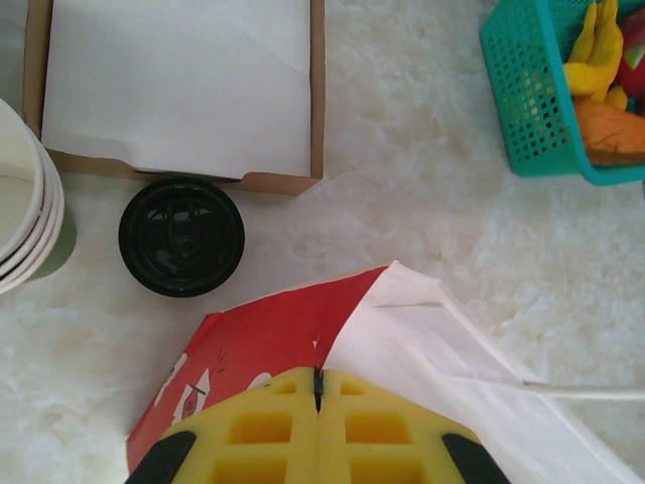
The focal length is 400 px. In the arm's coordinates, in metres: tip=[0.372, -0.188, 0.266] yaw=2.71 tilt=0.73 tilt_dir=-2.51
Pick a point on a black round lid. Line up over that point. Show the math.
Black round lid: at (179, 229)
Spot straight below the gripper: (195, 335)
Offset right in the image ≈ -0.017 m
Offset up in the image ≈ 0.082 m
Image right, in the arm's axes = (cos(yaw), sin(yaw)) = (cos(2.71), sin(2.71)) = (-0.908, 0.418)
Image up, in the arm's axes = (-sin(yaw), cos(yaw)) = (-0.418, -0.908)
Move = offset right × image right + offset up × image up = -0.017 × (-0.908, 0.418) + 0.082 × (-0.418, -0.908) = (-0.019, -0.082) m
New position = tip + move = (0.372, -0.188) + (-0.019, -0.082) = (0.353, -0.270) m
Distance to move = √((-0.019)² + (-0.082)²) = 0.084 m
Lined up before the move (within 0.02 m)? 0.084 ≥ 0.02, so no
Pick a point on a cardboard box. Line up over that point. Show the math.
Cardboard box: at (38, 17)
Spot straight below the gripper: (195, 335)
Offset right in the image ≈ -0.120 m
Offset up in the image ≈ 0.217 m
Image right, in the arm's axes = (cos(yaw), sin(yaw)) = (cos(2.71), sin(2.71)) = (-0.908, 0.418)
Image up, in the arm's axes = (-sin(yaw), cos(yaw)) = (-0.418, -0.908)
Move = offset right × image right + offset up × image up = -0.120 × (-0.908, 0.418) + 0.217 × (-0.418, -0.908) = (0.018, -0.247) m
New position = tip + move = (0.372, -0.188) + (0.018, -0.247) = (0.390, -0.435) m
Distance to move = √(0.018² + (-0.247)²) = 0.248 m
Lined up before the move (within 0.02 m)? 0.248 ≥ 0.02, so no
